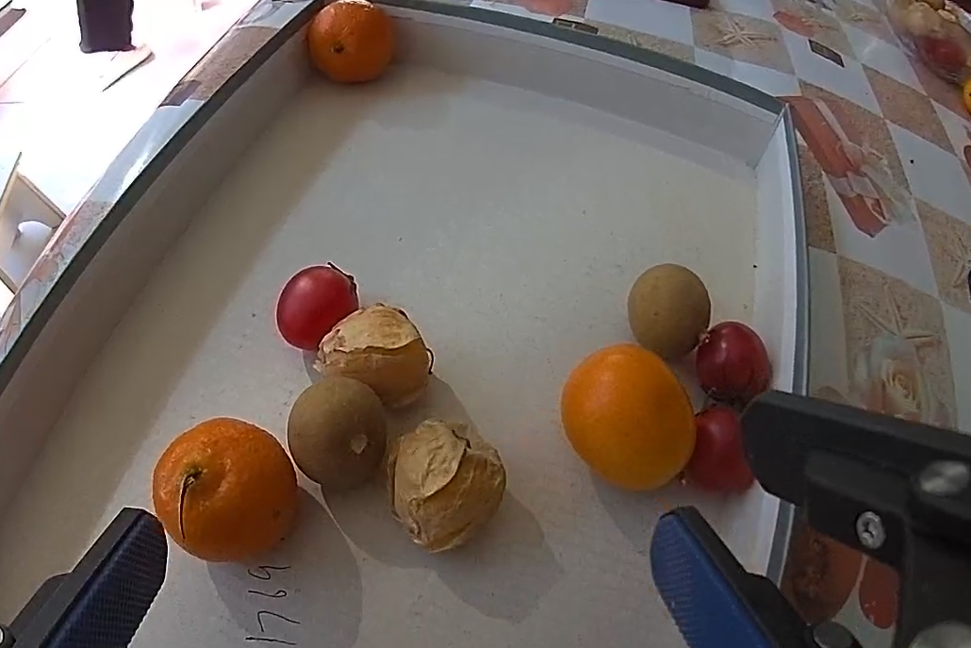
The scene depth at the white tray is 15.4 cm.
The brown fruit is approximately 2.5 cm in width.
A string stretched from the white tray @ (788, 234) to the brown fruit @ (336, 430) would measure 15.0 cm.
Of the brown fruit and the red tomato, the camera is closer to the brown fruit.
